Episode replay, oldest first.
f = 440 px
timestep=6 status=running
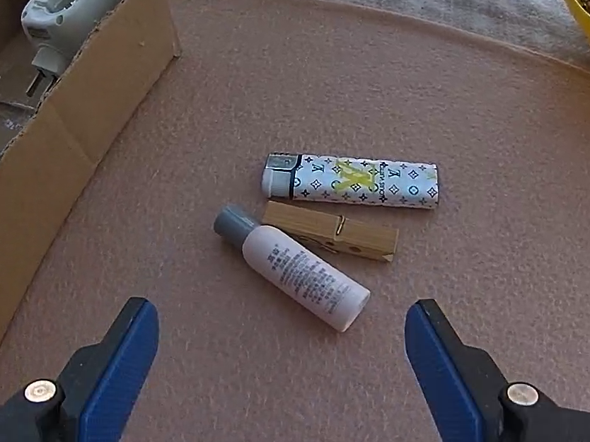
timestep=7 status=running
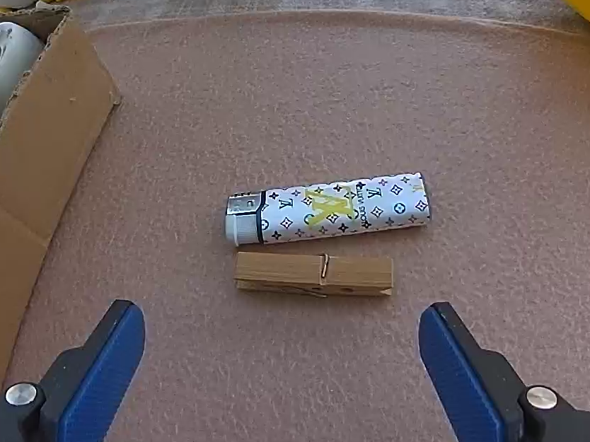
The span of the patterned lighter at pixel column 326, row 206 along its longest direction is 0.08 metres.
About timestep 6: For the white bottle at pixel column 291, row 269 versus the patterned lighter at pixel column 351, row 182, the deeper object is the patterned lighter.
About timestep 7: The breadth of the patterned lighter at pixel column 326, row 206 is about 0.02 metres.
